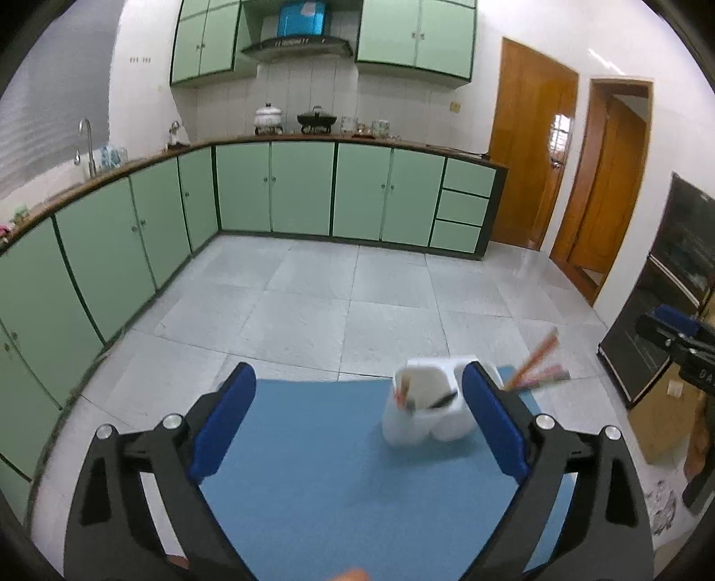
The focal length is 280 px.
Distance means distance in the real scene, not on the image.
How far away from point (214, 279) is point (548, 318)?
2.163 metres

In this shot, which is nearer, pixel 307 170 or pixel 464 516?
pixel 464 516

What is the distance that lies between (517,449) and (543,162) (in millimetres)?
2842

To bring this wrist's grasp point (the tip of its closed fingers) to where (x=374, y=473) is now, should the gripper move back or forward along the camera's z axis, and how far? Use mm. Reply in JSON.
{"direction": "forward", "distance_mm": 193}

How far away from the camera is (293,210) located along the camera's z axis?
1.906 metres

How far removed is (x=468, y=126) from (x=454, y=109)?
0.625 ft

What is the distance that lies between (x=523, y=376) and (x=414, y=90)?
7.548ft

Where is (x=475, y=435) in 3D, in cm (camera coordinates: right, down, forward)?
(19.0, 23.2, 37.5)

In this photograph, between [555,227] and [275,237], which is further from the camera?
[555,227]

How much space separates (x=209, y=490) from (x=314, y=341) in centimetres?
95.3

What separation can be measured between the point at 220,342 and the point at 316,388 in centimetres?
90.1

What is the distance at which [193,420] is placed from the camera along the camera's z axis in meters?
0.073

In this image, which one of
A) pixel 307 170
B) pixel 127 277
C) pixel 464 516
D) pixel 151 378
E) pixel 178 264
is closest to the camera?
pixel 464 516

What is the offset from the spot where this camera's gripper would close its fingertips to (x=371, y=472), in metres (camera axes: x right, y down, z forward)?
(0.018, 0.215, 0.194)

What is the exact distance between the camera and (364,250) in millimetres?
1979

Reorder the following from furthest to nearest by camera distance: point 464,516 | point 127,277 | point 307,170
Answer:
point 307,170 > point 127,277 > point 464,516

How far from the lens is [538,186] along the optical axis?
2.099 meters

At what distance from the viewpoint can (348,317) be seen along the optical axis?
137.5 centimetres

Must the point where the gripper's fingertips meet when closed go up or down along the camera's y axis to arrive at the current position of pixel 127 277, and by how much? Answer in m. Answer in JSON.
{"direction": "up", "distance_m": 0.116}

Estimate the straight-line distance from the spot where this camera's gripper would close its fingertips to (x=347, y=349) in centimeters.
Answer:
109.0

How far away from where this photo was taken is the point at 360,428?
0.382 m

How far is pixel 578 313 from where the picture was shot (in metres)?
1.595

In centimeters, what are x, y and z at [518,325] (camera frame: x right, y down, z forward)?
(95.0, 18.9, 143.6)

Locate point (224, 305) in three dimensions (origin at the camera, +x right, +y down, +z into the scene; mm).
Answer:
(-720, 67, 1343)

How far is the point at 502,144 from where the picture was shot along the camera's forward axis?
1.932m

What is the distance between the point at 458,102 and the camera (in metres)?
1.773

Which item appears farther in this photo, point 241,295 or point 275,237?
point 275,237
